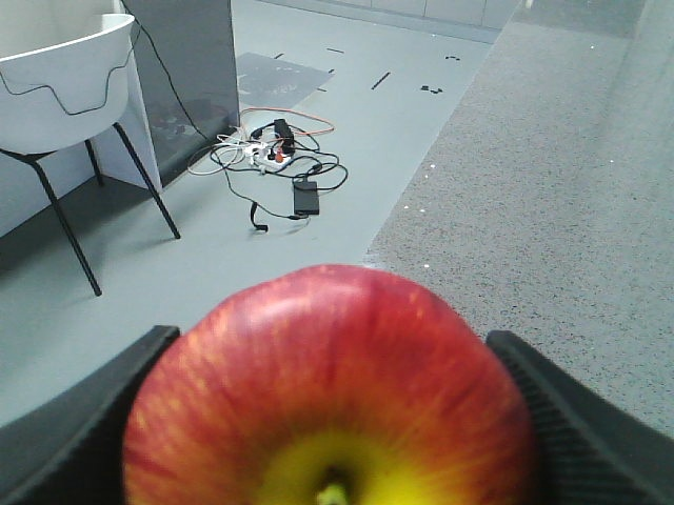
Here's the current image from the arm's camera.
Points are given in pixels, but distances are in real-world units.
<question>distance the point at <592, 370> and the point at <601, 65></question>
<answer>Around 87.0 centimetres, point to point.</answer>
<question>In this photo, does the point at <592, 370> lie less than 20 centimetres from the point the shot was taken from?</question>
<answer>No.</answer>
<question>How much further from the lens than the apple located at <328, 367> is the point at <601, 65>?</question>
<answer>Just about 105.6 centimetres.</answer>
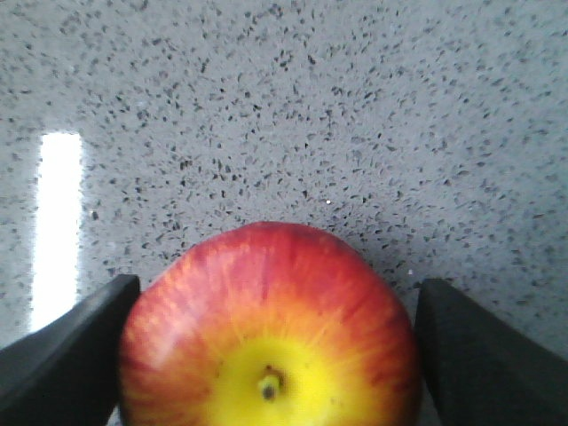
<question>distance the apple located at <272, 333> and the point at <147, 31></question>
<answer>Around 13.3 centimetres, point to point.</answer>
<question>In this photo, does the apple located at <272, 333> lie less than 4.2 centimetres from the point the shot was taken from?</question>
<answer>No.</answer>
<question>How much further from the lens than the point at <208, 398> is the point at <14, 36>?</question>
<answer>Just about 8.5 centimetres.</answer>
